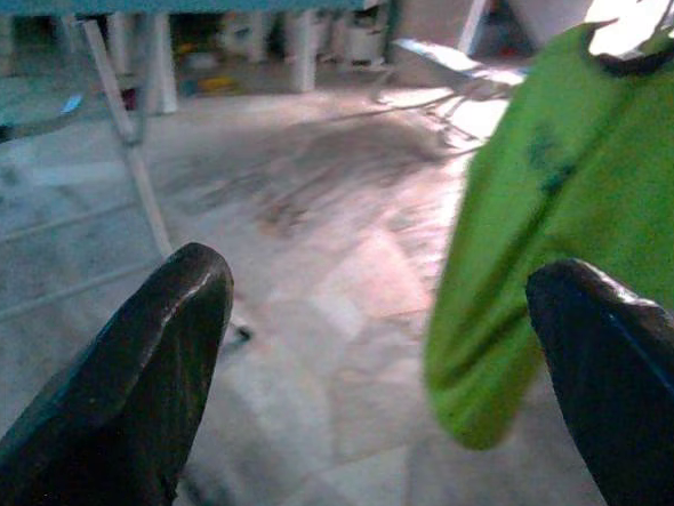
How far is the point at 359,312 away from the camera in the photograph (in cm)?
109.4

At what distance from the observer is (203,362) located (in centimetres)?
8.5

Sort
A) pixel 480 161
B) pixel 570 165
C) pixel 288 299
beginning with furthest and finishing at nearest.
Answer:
pixel 288 299 > pixel 480 161 > pixel 570 165

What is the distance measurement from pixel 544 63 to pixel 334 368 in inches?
26.37

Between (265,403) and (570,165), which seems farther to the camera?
(265,403)

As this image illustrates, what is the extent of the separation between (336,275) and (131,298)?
1105 millimetres

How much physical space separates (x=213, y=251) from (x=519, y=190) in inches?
21.33

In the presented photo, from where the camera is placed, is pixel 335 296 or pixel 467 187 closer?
pixel 467 187

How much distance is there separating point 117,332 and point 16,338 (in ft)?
3.35

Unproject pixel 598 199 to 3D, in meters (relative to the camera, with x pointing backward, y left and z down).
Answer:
(-0.403, -0.230, -0.047)

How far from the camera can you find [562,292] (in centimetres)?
8.6

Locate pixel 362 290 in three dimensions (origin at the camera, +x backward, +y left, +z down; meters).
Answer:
(-1.151, -0.065, 0.093)

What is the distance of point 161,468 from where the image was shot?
7.0 cm

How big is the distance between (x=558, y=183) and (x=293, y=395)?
0.64 meters

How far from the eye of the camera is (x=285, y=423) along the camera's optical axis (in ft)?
2.84

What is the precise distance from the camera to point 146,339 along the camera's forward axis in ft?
0.22

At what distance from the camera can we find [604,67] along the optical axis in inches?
17.42

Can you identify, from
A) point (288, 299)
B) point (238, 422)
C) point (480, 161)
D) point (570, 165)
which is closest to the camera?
point (570, 165)

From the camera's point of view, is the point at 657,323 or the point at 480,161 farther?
the point at 480,161

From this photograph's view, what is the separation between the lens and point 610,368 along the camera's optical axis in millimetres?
72

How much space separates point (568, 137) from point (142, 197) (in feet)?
2.35

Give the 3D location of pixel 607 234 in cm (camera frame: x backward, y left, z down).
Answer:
(-39.4, -23.3, -1.6)

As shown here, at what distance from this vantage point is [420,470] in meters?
0.84
